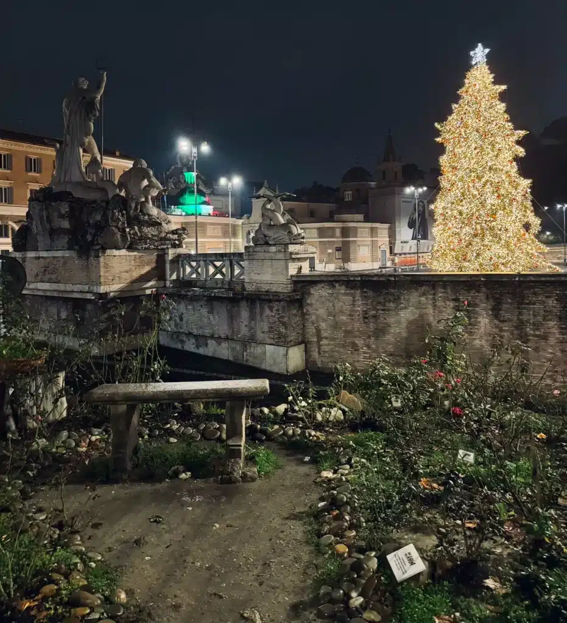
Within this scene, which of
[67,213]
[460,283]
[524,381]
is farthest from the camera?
[67,213]

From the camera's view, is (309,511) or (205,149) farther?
(205,149)

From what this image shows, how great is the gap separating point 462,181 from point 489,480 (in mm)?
9843

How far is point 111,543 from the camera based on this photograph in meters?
5.21

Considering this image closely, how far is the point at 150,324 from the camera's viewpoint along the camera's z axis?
16016 mm

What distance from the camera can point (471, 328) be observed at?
1095cm

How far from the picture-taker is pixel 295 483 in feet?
22.0

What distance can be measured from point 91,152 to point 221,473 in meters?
13.2

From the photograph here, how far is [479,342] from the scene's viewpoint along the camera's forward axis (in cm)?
1093

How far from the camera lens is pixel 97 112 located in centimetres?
1614

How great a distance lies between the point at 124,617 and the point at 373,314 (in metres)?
8.88

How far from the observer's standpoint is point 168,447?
306 inches

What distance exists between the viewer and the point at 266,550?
515 cm

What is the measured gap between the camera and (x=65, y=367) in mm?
9602

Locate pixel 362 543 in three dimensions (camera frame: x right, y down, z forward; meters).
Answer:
(0.72, 2.14, 5.09)

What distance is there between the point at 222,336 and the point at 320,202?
137 feet

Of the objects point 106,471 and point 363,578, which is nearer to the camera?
point 363,578

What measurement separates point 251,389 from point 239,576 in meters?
2.41

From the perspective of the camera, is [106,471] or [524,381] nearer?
[106,471]

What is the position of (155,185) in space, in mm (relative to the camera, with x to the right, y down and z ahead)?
(-3633, -3589, 15719)

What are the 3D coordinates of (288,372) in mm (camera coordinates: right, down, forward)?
(115, 1425, 13016)

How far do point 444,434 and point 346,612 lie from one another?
152 inches

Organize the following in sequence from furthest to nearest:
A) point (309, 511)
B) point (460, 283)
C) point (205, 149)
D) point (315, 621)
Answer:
point (205, 149) > point (460, 283) > point (309, 511) > point (315, 621)
